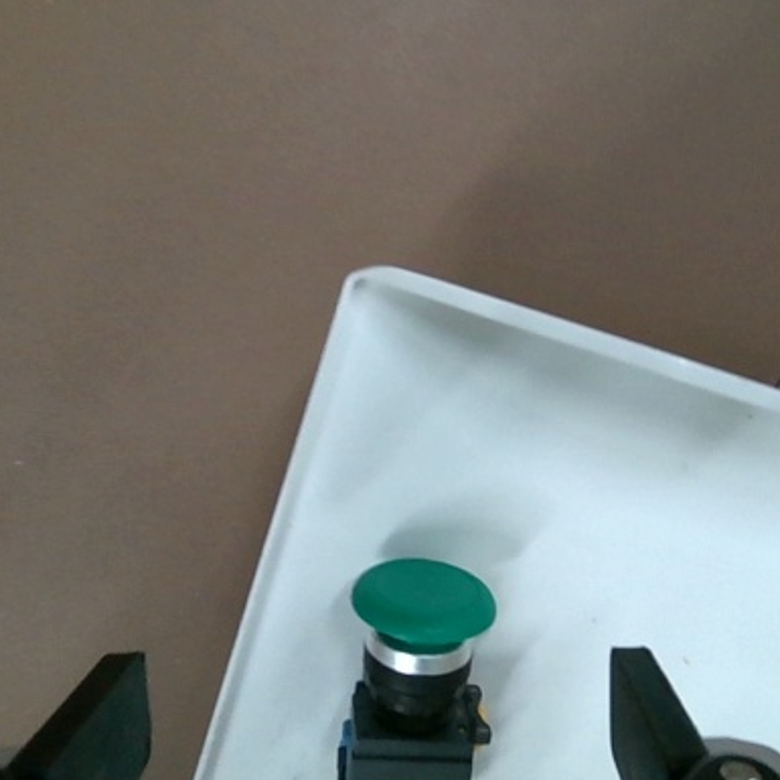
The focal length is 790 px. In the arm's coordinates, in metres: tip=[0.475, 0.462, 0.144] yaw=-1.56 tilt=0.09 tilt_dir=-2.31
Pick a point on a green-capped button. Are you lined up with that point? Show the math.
Green-capped button: pixel (422, 606)
Going straight down, the gripper lands at: (376, 572)
Gap right in the picture ≈ 0.012 m
Gap up in the picture ≈ -0.005 m
Picture right, in the arm's axes = (cos(yaw), sin(yaw)) = (cos(-1.56), sin(-1.56)) = (0.011, -1.000)
Picture up, in the arm's axes = (-sin(yaw), cos(yaw)) = (1.000, 0.011)
Move = gap right × picture right + gap up × picture up = 0.012 × (0.011, -1.000) + (-0.005) × (1.000, 0.011) = (-0.005, -0.012) m
New position = tip + move = (0.475, 0.462) + (-0.005, -0.012) = (0.470, 0.450) m
Length of the move = √((-0.005)² + (-0.012)²) = 0.013 m
Lined up (within 0.02 m)? 0.013 < 0.02, so yes
